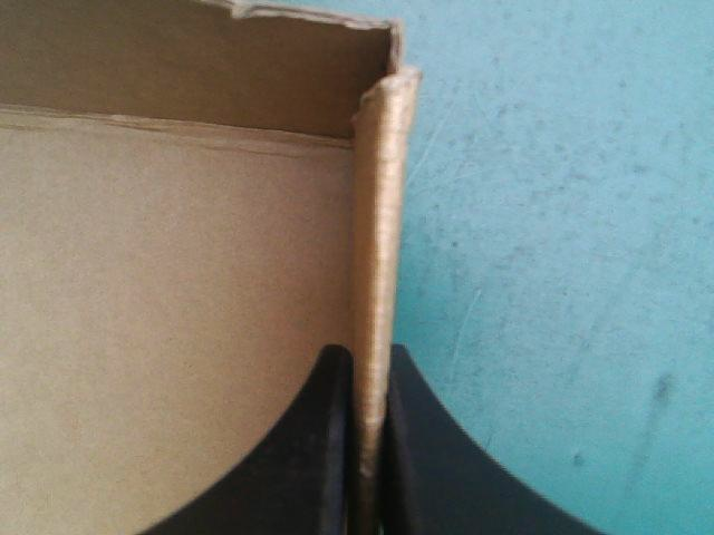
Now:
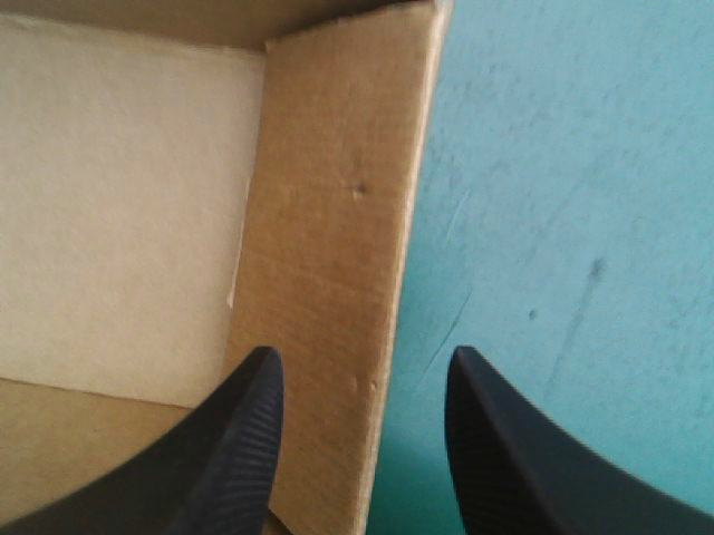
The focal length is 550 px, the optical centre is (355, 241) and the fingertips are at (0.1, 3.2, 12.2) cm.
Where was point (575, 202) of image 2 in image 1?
[629, 296]
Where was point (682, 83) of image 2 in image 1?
out of view
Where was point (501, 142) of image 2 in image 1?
[521, 217]
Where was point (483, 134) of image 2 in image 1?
[495, 208]
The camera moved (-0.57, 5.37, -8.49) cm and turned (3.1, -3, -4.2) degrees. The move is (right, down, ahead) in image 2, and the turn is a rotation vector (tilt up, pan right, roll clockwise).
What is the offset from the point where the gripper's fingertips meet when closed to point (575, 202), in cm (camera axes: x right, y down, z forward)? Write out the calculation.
In image 1: (629, 296)
Lens distortion: small
Without the rotation = (629, 296) rotated by (-3.1, 3, 4.2) degrees = (662, 350)
Shift in y = 350 − 202 = 148 px
Pixels from centre = 350 − 241 = 109 px
Depth = (focal length × move down − pixels from centre × move ahead) ÷ shift = (550 × 5.37 − 109 × (-8.49)) ÷ 148 = (2953.5 − (-925.41)) ÷ 148 = 3878.91 ÷ 148 = 26.2 cm
Right of the camera = (x − centre x) × depth ÷ focal length = (575 − 355) × 26.2 ÷ 550 = 10.5 cm
Down from the camera = (y − centre y) × depth ÷ focal length = (202 − 241) × 26.2 ÷ 550 = -1.9 cm
From the fingertips = (right, down, depth) − fingertips = (10.5, -1.9, 26.2) − (0.1, 3.2, 12.2) = (10.4, -5.1, 14.0) cm
If I closed now, would that point be between the fingertips? no
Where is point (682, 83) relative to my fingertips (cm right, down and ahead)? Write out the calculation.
In image 1: out of view, so can't triangulate
Depth by eye ≈ 26.2 cm
Right of the camera ≈ 15.4 cm
Down from the camera ≈ -7.5 cm
From the fingertips = (right, down, depth) − fingertips = (15.4, -7.5, 26.2) − (0.1, 3.2, 12.2) = (15.3, -10.7, 14.0) cm
If I closed now, would that point be between the fingertips? no
